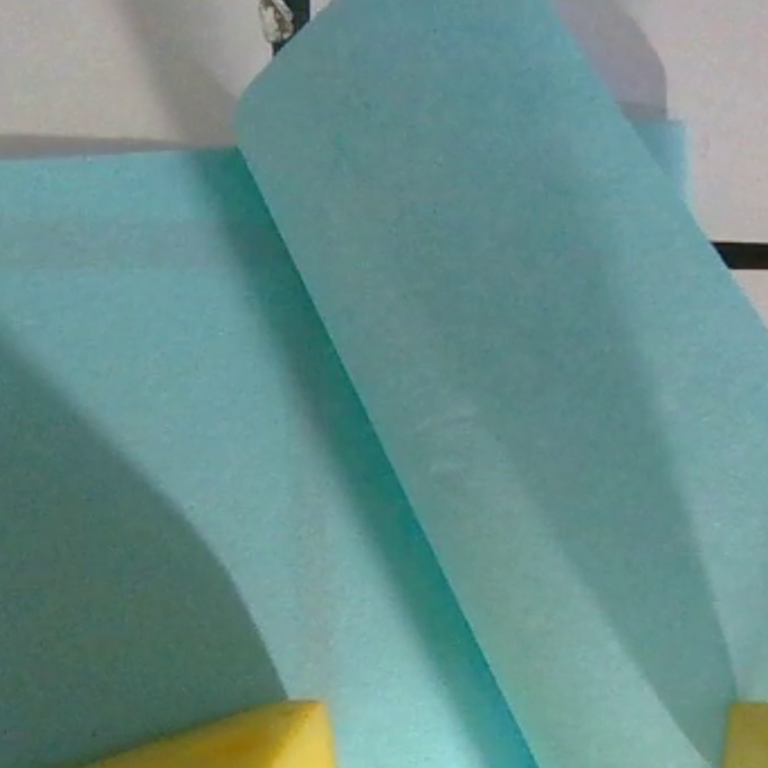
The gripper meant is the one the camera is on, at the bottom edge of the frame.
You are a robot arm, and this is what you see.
Question: Is moving up or moving down in the wrist cam view what aims the gripper at the paper at [661, 540]?
(A) down
(B) up
Answer: B

Question: In image terms, is the paper at [661, 540] left of the end effector?
(A) Yes
(B) No
Answer: B

